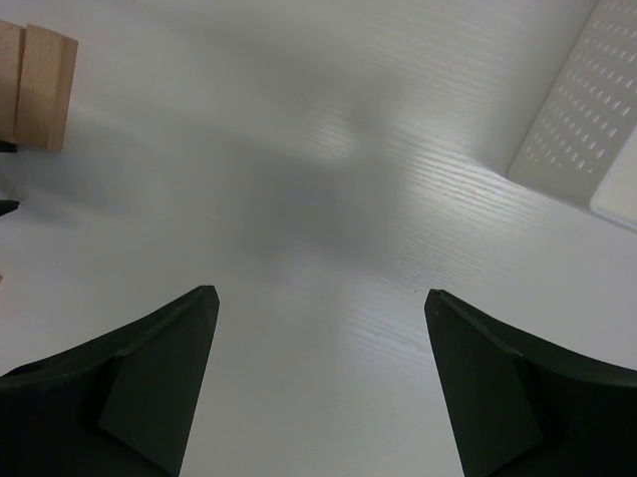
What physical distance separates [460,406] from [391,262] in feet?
0.538

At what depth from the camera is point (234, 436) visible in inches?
12.96

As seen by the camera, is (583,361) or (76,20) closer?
(583,361)

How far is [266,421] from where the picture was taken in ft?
1.054

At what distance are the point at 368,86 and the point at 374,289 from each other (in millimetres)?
135

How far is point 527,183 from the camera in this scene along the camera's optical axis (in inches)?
8.82

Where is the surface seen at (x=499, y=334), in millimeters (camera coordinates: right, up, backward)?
(45, -24, -97)

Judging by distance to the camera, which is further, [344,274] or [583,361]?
[344,274]

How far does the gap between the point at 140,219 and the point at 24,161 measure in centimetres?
9.4

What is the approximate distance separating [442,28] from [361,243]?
0.141m

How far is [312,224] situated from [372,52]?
0.115 metres

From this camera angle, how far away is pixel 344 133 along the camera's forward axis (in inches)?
10.01

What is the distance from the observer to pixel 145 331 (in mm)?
100

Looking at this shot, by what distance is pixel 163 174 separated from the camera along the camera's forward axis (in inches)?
10.88

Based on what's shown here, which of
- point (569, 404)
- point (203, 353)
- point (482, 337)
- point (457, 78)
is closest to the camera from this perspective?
point (569, 404)

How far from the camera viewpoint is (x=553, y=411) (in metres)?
0.067

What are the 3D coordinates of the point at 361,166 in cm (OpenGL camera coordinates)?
(2.8, 4.7, -25.8)

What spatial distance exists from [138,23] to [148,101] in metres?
0.047

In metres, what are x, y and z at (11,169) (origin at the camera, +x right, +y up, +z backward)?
(-0.224, 0.050, -0.289)

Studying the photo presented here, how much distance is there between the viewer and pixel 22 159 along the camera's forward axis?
0.286 metres

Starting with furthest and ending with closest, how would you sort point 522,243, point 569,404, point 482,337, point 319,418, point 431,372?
point 319,418 > point 431,372 > point 522,243 > point 482,337 > point 569,404

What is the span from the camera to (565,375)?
0.068 m

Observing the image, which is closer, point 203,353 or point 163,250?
point 203,353
